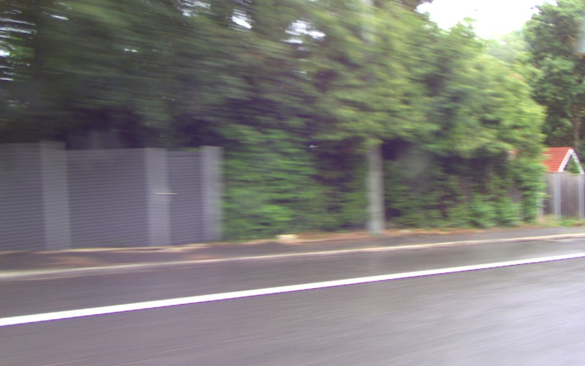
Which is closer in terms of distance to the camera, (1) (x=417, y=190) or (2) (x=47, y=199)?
(2) (x=47, y=199)

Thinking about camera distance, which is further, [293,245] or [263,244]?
[263,244]

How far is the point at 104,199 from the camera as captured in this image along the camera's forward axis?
28.6ft

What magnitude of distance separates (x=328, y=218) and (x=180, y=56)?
17.3 ft

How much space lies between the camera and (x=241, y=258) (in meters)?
8.56

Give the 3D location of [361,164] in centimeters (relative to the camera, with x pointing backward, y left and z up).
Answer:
(-1183, -166, 45)

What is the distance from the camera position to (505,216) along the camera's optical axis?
15.6m

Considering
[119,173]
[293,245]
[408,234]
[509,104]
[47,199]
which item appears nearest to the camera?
[47,199]

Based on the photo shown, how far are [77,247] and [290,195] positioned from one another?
4.70 m

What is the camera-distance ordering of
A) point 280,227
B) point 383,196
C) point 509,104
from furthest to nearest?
1. point 509,104
2. point 383,196
3. point 280,227

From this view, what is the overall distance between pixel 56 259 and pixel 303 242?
4.68 metres

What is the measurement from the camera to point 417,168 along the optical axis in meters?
13.6

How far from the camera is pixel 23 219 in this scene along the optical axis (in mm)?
7938

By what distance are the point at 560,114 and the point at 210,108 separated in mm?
26390

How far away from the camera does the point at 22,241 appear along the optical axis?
794 centimetres

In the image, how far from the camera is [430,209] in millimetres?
13587

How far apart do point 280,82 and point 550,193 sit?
12.4 meters

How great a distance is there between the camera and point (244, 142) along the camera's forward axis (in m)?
10.0

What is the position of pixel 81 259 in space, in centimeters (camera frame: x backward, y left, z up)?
(-722, 322, -111)

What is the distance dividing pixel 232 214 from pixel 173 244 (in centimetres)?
153

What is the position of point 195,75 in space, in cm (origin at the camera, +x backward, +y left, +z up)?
(-798, 163, 172)

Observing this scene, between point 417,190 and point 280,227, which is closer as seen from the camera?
point 280,227

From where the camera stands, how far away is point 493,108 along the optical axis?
13.6 meters
